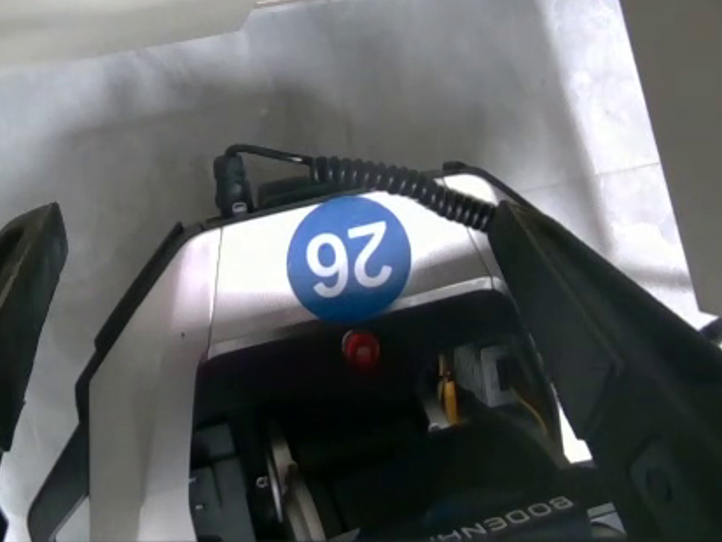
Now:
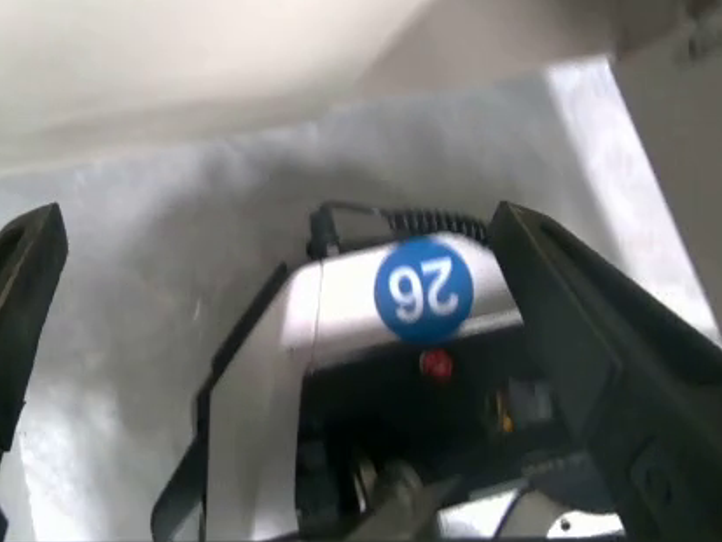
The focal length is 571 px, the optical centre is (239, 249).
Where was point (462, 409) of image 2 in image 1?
[390, 393]
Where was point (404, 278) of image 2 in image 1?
[326, 247]
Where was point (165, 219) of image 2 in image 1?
[62, 150]
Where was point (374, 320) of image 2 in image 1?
[287, 297]
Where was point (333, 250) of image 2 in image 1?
[239, 210]
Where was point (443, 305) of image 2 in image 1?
[372, 278]
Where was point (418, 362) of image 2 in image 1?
[340, 343]
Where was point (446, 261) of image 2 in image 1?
[379, 226]
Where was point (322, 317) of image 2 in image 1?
[222, 293]
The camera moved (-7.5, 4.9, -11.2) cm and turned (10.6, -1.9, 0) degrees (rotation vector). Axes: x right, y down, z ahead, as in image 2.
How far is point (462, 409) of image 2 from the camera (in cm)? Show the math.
Same point in image 1: (390, 393)
Lens distortion: small
Corrected for the turn = (390, 393) rotated by (-10.6, 1.9, 0) degrees = (422, 514)
Parallax in y = 514 - 409 = 105 px
Pixels from centre = 514 - 249 = 265 px
Depth = (focal length * move down - pixels from centre * move ahead) / parallax = (571 * 4.9 - 265 * (-11.2)) / 105 = (2797.9 - (-2968)) / 105 = 5765.9 / 105 = 54.9 cm
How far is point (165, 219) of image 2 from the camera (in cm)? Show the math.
Same point in image 1: (62, 150)
Lens distortion: small
Corrected for the turn = (62, 150) rotated by (-10.6, 1.9, 0) degrees = (85, 257)
Parallax in x = 85 - 165 = -80 px
Pixels from centre = 85 - 239 = -154 px
Depth = (focal length * move right - pixels from centre * move ahead) / parallax = (571 * (-7.5) - (-154) * (-11.2)) / (-80) = (-4282.5 - 1724.8) / (-80) = -6007.3 / (-80) = 75.1 cm
